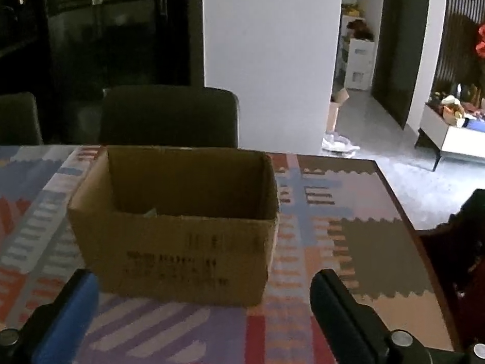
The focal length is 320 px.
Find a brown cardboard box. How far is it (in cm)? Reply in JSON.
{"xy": [164, 223], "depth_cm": 31.7}
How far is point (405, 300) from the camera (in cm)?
37.6
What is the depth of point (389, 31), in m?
2.681
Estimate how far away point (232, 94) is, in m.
0.742
